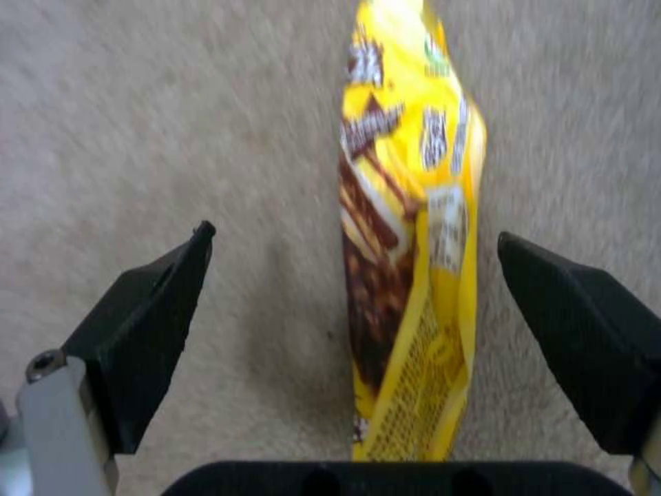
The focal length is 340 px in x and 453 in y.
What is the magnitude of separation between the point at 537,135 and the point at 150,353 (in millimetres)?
171

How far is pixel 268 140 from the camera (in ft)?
0.53

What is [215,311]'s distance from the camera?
13.9 centimetres

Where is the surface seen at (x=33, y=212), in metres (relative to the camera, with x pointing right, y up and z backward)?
(-0.138, 0.013, -0.154)

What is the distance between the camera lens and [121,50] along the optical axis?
0.18m

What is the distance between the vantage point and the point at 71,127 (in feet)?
0.55

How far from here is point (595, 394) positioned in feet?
0.26

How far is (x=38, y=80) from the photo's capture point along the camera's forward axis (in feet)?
0.58

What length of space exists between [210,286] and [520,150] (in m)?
0.15

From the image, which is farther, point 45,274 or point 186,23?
point 186,23

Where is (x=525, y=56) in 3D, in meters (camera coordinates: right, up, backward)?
(0.100, 0.074, -0.171)

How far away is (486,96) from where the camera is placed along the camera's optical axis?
16.5 cm

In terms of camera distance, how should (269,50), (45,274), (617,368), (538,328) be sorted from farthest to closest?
1. (269,50)
2. (45,274)
3. (538,328)
4. (617,368)

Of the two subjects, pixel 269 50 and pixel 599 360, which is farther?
pixel 269 50

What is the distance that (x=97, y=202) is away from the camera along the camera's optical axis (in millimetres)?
154

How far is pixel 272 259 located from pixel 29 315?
10.3 cm

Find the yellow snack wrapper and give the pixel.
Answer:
(407,227)

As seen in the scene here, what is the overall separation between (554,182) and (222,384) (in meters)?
0.16
